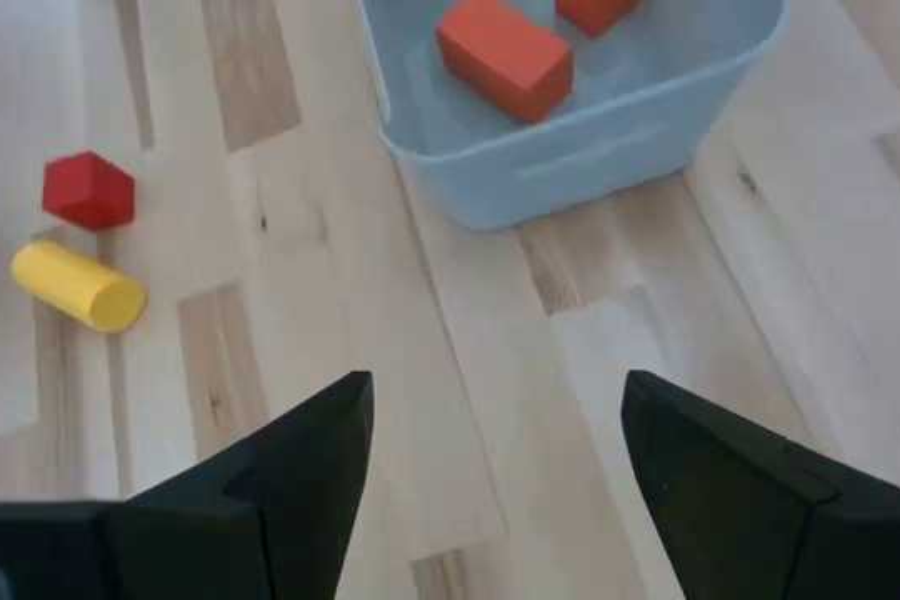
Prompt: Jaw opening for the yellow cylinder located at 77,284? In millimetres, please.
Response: 29

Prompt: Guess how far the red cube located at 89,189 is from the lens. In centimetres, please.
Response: 27.1

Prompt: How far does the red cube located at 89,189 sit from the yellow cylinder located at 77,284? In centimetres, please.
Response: 5.1

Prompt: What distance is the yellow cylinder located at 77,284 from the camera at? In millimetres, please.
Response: 257

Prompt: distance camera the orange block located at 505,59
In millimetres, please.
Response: 237

